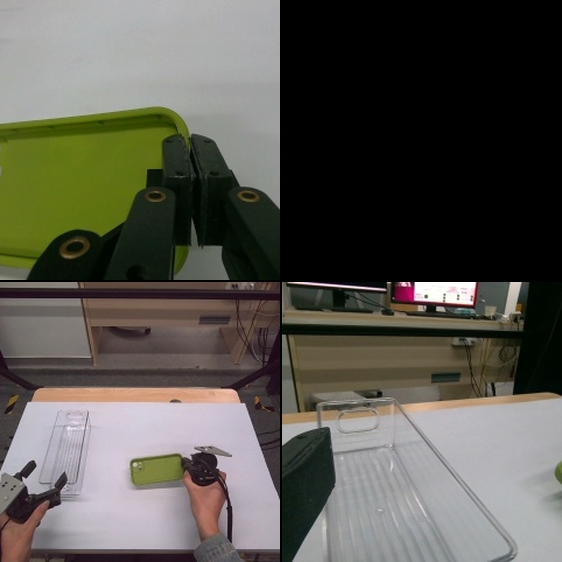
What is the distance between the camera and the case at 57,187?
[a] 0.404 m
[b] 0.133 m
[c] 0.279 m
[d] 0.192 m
[b] 0.133 m

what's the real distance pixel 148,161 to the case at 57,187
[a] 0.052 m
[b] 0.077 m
[a] 0.052 m

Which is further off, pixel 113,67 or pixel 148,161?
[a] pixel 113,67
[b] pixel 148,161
[a] pixel 113,67

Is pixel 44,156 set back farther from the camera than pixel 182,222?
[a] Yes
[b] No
[a] Yes

